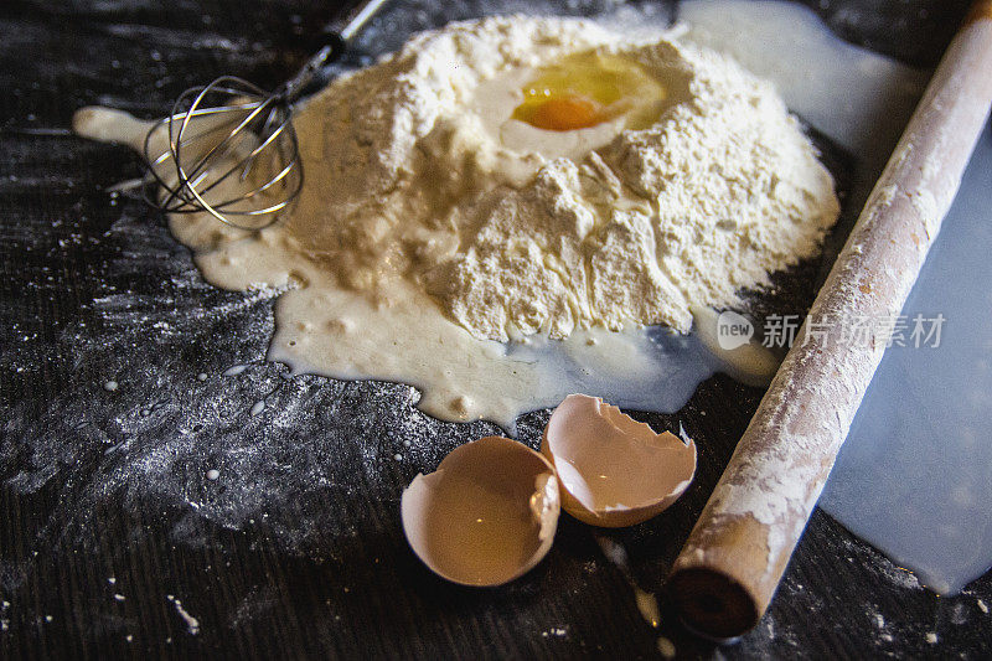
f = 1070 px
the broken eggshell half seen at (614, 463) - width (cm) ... 4.4
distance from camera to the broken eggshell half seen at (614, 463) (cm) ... 31.6
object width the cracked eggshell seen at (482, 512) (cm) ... 4.5
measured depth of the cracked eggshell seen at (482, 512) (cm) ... 30.7
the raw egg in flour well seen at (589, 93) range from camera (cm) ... 41.0
